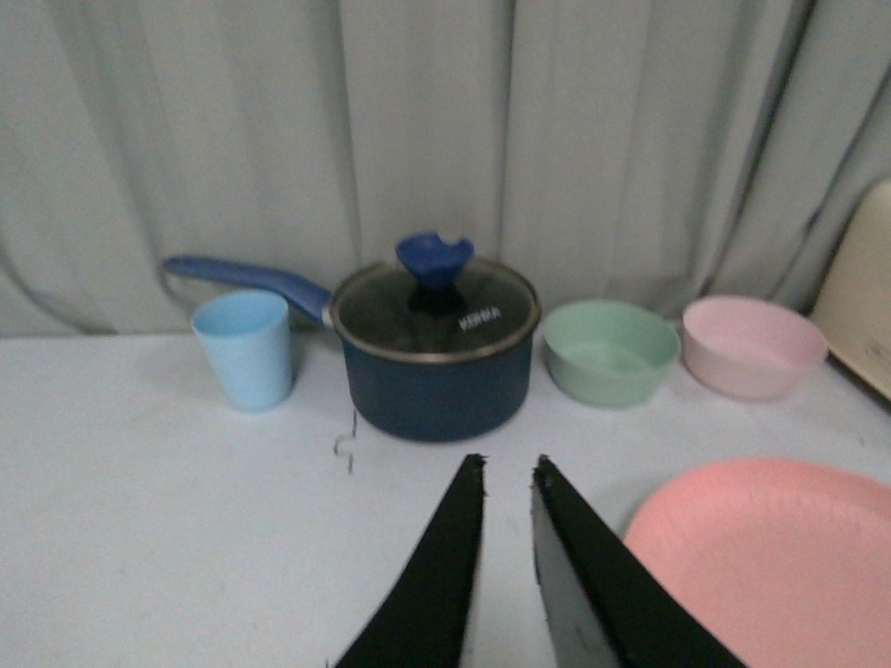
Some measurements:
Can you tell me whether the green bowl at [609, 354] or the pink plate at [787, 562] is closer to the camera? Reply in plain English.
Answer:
For the green bowl at [609, 354] versus the pink plate at [787, 562], closer to the camera is the pink plate.
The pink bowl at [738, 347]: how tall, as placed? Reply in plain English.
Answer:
The pink bowl at [738, 347] rises 4.1 cm from the work surface.
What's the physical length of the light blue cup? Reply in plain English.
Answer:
The longest side of the light blue cup is approximately 10.5 cm.
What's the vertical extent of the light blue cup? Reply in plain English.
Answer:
The light blue cup rises 8.3 cm from the work surface.
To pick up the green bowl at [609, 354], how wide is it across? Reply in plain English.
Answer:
Width-wise, the green bowl at [609, 354] comes in at 11.3 cm.
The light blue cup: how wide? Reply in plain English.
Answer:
Width-wise, the light blue cup comes in at 6.8 cm.
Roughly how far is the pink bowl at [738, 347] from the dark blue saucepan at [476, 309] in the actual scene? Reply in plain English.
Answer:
Measured point to point, the pink bowl at [738, 347] and the dark blue saucepan at [476, 309] are 29.4 cm apart.
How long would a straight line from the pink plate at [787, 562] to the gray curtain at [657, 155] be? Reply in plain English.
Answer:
The gray curtain at [657, 155] lies at a distance from the pink plate at [787, 562] of about 32.9 cm.
